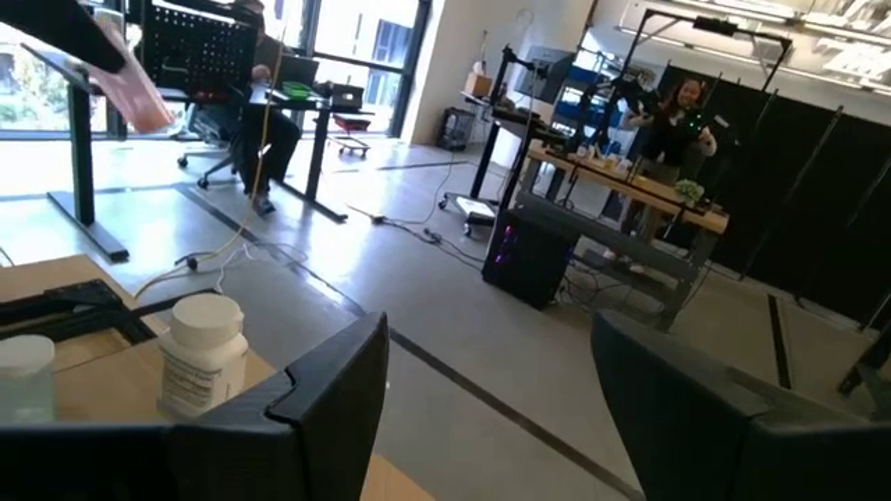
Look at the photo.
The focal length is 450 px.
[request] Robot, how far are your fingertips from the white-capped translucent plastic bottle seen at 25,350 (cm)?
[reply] 28.9 centimetres
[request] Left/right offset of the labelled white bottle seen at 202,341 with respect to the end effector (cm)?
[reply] Left 16.9 centimetres
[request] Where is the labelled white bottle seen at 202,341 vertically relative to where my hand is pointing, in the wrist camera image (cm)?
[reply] Down 9.7 centimetres
